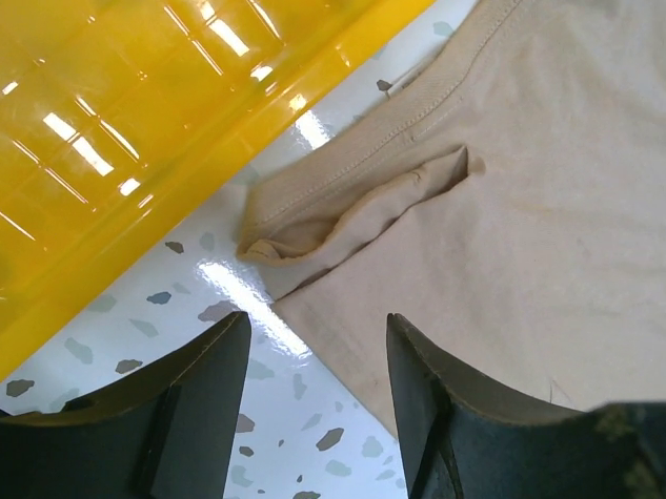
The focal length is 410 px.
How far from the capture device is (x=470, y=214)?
0.240m

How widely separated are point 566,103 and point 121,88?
9.30 inches

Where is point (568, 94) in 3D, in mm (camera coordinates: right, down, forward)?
(138, -91, 236)

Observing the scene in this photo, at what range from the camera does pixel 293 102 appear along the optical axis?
0.445ft

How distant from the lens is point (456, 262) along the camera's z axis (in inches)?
9.75

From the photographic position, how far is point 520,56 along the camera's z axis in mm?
221

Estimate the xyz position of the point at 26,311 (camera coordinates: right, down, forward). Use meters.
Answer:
(-0.101, 0.020, 0.135)

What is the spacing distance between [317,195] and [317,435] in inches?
6.03

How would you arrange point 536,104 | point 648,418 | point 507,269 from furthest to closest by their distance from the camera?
point 507,269, point 536,104, point 648,418

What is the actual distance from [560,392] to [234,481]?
249mm

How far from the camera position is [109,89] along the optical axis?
170 millimetres

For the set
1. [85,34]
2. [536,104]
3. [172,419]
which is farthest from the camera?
[536,104]

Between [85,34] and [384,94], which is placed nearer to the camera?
[85,34]

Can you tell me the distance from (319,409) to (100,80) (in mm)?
207

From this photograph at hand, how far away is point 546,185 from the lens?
0.251 m

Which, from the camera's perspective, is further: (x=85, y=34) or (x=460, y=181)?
(x=460, y=181)

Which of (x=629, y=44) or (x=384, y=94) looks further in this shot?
(x=629, y=44)

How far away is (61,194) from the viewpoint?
0.577 ft

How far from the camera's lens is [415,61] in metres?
0.206

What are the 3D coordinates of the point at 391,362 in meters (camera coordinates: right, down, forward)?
(0.019, 0.037, 0.132)

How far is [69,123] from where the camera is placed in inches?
6.66
